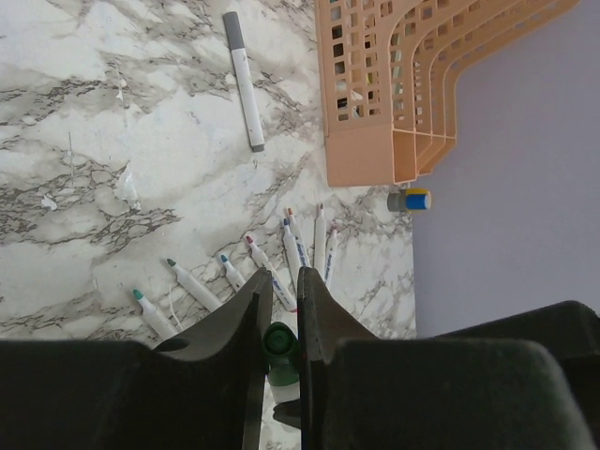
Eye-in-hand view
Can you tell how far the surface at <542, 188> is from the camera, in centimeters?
63.4
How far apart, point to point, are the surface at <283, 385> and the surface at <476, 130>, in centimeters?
68.1
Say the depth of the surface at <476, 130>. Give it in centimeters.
67.4
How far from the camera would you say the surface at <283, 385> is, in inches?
5.0
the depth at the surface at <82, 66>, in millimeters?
227
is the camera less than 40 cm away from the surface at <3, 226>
yes
